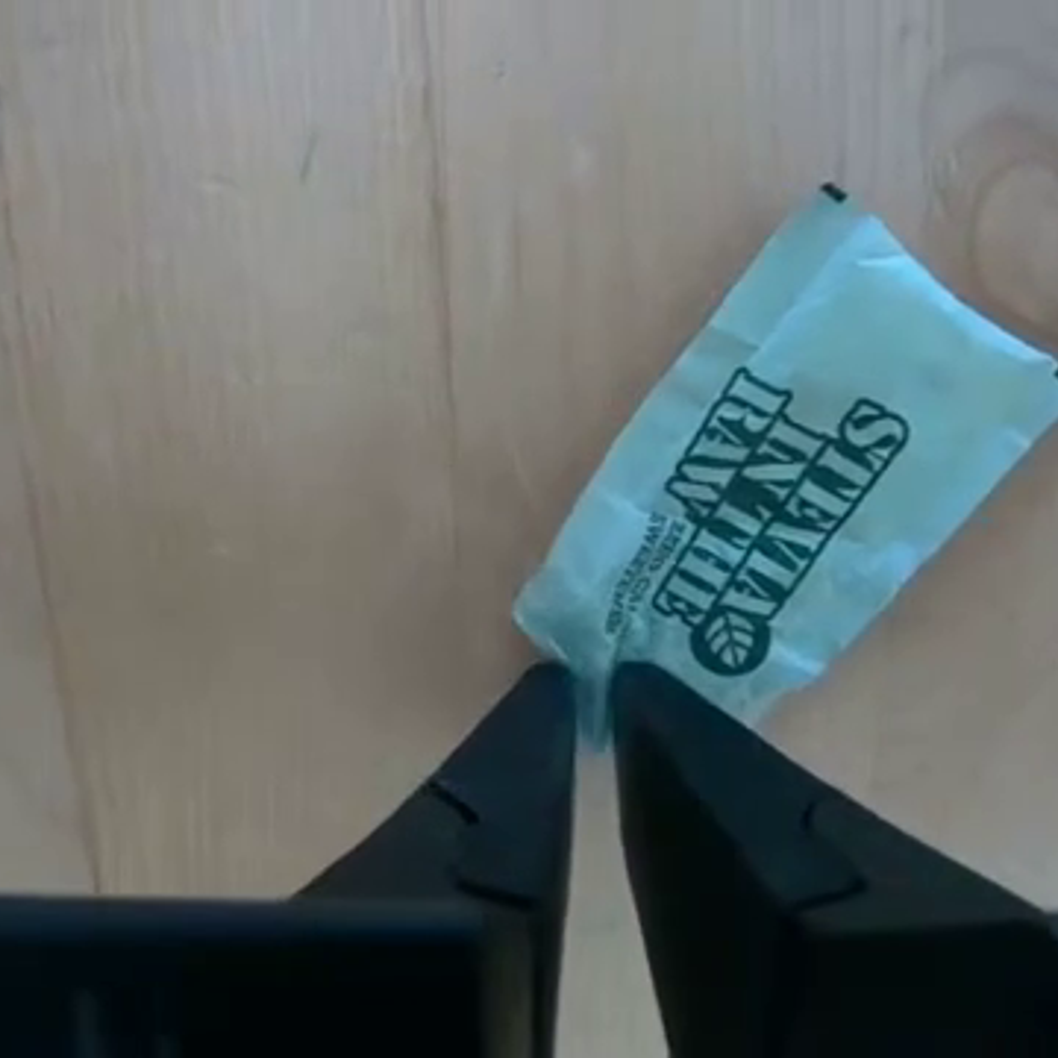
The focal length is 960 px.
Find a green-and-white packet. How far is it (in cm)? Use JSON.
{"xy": [853, 407], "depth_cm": 8.9}
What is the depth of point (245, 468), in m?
0.094
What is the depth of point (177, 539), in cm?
9.6
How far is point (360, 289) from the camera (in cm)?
8.9
